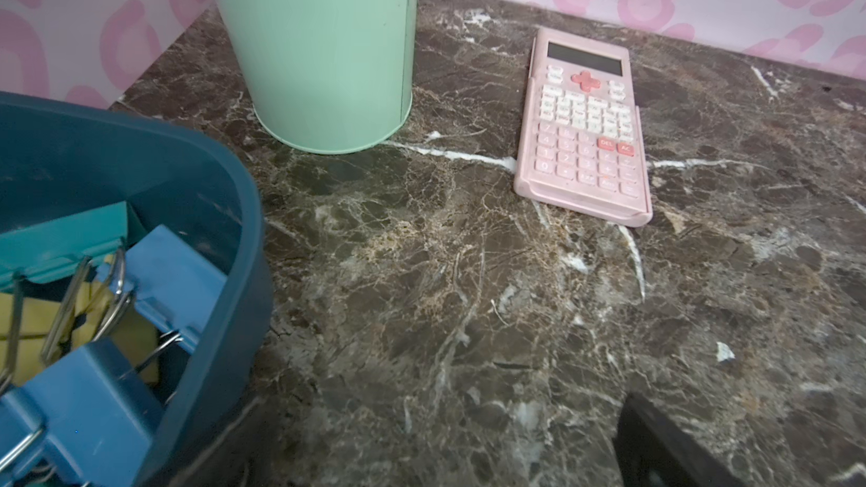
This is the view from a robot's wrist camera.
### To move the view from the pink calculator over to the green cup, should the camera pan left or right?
Left

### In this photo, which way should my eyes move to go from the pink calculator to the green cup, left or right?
Left

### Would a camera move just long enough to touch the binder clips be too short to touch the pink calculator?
Yes

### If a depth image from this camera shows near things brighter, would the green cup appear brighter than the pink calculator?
Yes

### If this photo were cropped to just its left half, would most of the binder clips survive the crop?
Yes

